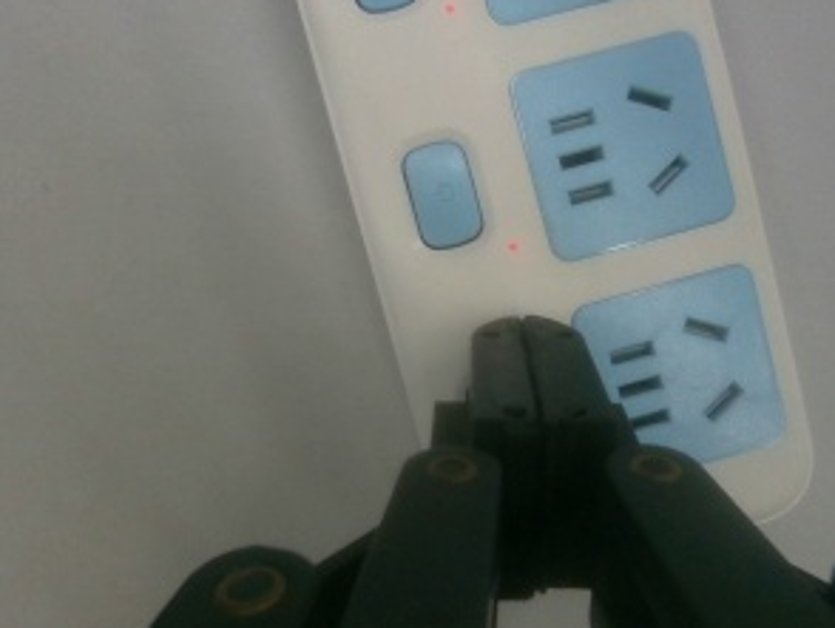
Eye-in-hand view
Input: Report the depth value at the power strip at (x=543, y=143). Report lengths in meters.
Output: Approximately 0.107 m.
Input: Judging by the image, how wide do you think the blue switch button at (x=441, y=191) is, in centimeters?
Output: Approximately 1.0 cm.
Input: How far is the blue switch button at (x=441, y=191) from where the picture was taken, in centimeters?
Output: Approximately 10.7 cm.
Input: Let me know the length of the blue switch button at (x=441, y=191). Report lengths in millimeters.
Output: Approximately 18 mm.
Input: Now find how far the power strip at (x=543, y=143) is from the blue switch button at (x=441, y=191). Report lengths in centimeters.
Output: Approximately 2.0 cm.
